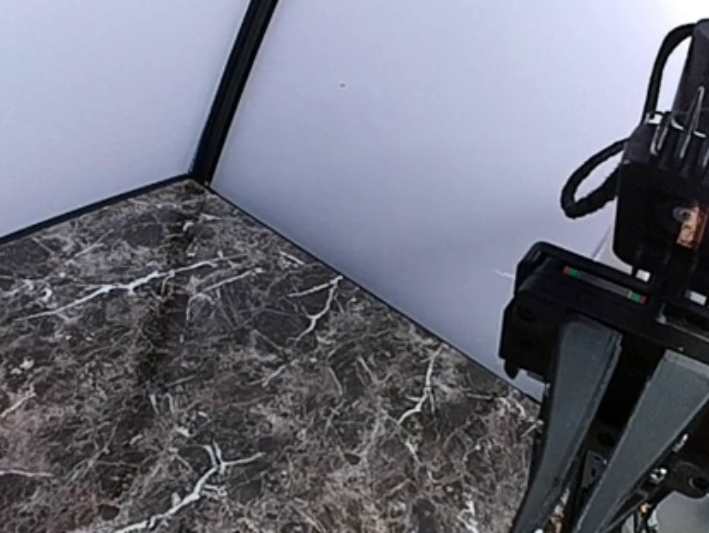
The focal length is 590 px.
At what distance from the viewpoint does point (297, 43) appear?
33.55 inches

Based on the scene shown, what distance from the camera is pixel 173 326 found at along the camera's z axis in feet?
2.021

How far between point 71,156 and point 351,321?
0.422 metres

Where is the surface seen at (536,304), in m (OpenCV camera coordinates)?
(0.059, 0.012, 0.185)

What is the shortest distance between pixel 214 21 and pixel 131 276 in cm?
39.4

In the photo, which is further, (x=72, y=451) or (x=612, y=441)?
(x=72, y=451)

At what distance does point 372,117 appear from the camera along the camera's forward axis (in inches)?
32.82

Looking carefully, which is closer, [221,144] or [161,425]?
[161,425]

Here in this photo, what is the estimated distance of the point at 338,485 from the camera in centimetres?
52.5

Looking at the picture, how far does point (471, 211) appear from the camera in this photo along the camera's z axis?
2.648 ft

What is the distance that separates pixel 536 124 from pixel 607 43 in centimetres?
14.3

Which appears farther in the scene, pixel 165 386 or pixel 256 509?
pixel 165 386

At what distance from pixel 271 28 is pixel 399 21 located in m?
0.213

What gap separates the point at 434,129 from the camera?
79.8 cm

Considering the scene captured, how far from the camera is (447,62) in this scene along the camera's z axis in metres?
0.761

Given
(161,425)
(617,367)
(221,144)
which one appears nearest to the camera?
(617,367)

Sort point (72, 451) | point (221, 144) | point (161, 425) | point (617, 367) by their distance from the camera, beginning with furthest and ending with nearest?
point (221, 144) → point (161, 425) → point (72, 451) → point (617, 367)

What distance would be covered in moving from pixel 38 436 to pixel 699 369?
47.8 cm

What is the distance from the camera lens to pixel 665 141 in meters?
0.111

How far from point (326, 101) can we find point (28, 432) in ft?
2.028

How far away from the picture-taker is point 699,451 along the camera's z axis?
17.2 cm

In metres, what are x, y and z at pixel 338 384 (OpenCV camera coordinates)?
(-0.019, 0.131, 0.647)

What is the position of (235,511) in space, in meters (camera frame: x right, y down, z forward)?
(-0.102, 0.203, 0.457)
